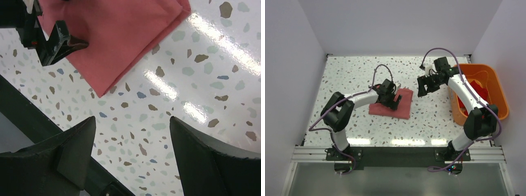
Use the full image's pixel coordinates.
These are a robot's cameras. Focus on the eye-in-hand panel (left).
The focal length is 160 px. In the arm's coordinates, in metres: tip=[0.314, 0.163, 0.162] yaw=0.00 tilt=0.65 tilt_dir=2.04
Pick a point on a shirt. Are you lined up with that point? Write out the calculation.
Shirt: at (122, 36)
Spot straight below the gripper: (160, 85)
Error right in the image ~ -0.065 m
Error up in the image ~ 0.083 m
Image right, in the arm's axes = (cos(yaw), sin(yaw)) = (cos(0.00), sin(0.00)) = (1.000, 0.000)
Image up, in the arm's axes = (-sin(yaw), cos(yaw)) = (0.000, 1.000)
Move = error right * image right + error up * image up = -0.065 * (1.000, 0.000) + 0.083 * (0.000, 1.000) = (-0.065, 0.083) m
Goal = tip + move = (0.314, 0.163) + (-0.065, 0.083) = (0.249, 0.246) m
Length of the move = sqrt((-0.065)**2 + 0.083**2) = 0.105 m
Lined up (within 0.02 m)? 0.105 >= 0.02, so no
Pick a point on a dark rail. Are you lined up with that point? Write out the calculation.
Dark rail: at (24, 110)
Spot straight below the gripper: (160, 85)
Error right in the image ~ -0.367 m
Error up in the image ~ -0.094 m
Image right, in the arm's axes = (cos(yaw), sin(yaw)) = (cos(0.00), sin(0.00)) = (1.000, 0.000)
Image up, in the arm's axes = (-sin(yaw), cos(yaw)) = (0.000, 1.000)
Move = error right * image right + error up * image up = -0.367 * (1.000, 0.000) + (-0.094) * (0.000, 1.000) = (-0.367, -0.094) m
Goal = tip + move = (0.314, 0.163) + (-0.367, -0.094) = (-0.053, 0.069) m
Length of the move = sqrt((-0.367)**2 + (-0.094)**2) = 0.379 m
Lined up (within 0.02 m)? 0.379 >= 0.02, so no
